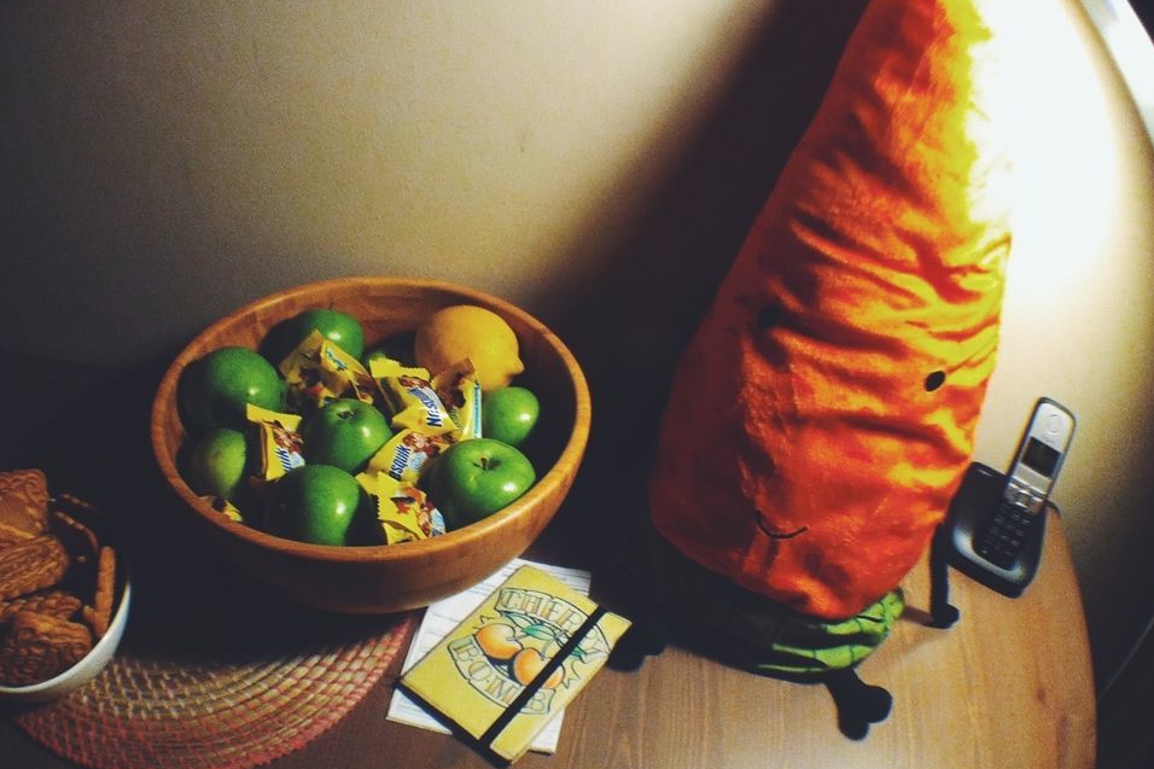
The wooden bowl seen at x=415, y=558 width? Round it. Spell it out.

Twenty-eight centimetres

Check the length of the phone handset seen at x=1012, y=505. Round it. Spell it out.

Fifteen centimetres

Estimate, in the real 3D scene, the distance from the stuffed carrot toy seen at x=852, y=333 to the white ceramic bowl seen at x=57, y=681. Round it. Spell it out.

Fifty-six centimetres

